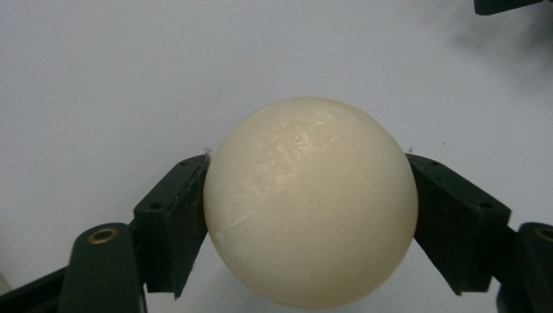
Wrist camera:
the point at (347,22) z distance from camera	9.6in
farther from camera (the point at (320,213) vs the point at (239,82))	the point at (239,82)
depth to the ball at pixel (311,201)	2.8in
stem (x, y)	no stem in view
